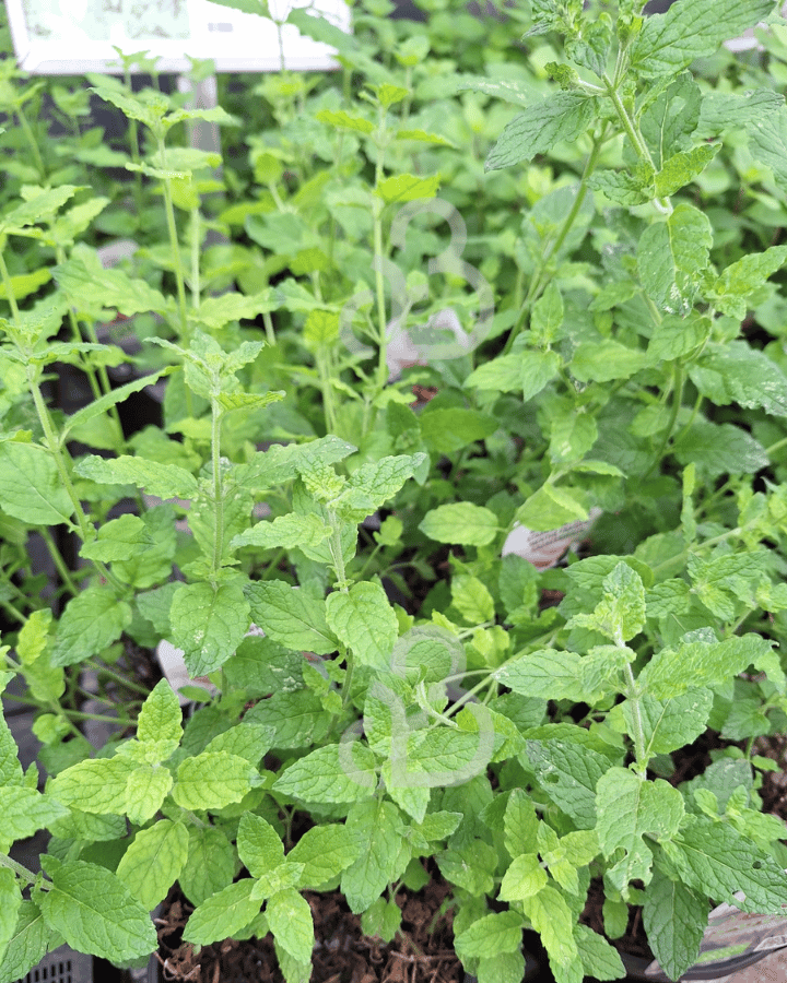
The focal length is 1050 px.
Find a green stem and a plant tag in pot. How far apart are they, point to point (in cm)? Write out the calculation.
Green stem: pixel (558, 240), depth ≈ 45.3 cm
Plant tag in pot: pixel (548, 542), depth ≈ 50.4 cm
Gap across the image ≈ 13.3 cm
Depth gap = 50.4 − 45.3 = 5.1 cm
Distance = √(gap across the image² + depth gap²) = √(13.3² + 5.1²) = 14.2 cm
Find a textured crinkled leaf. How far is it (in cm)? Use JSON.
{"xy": [701, 664], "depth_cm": 33.7}
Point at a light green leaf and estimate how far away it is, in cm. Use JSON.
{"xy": [139, 475], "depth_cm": 35.7}
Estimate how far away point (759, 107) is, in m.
0.389
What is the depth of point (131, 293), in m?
0.459
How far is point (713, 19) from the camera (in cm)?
35.1
